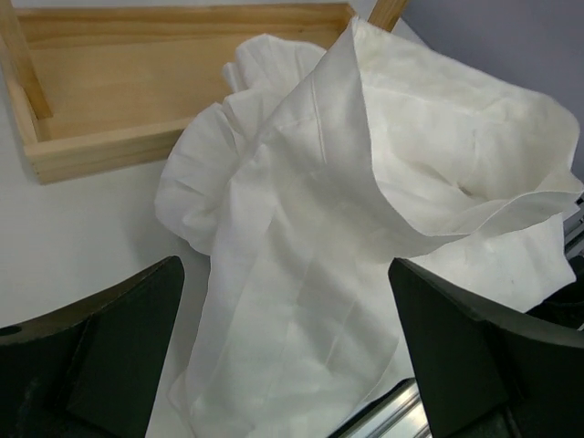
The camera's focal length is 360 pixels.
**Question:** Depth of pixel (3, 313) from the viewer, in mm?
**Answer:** ~326 mm

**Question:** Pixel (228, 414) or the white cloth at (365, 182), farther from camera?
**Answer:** pixel (228, 414)

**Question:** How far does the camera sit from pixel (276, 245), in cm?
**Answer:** ~26.7 cm

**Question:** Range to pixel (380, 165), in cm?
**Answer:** ~32.2 cm

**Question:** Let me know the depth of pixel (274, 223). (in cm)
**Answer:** ~26.2 cm

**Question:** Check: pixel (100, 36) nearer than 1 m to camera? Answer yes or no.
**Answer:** yes

